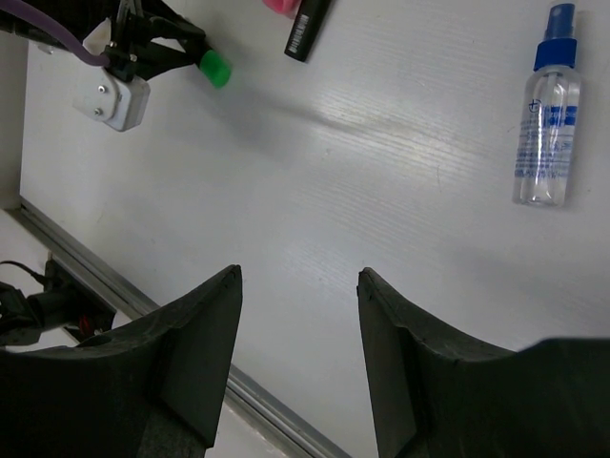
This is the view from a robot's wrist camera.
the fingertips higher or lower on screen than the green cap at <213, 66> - lower
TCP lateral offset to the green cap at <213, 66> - 10.3 centimeters left
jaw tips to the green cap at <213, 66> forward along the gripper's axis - 30.3 centimeters
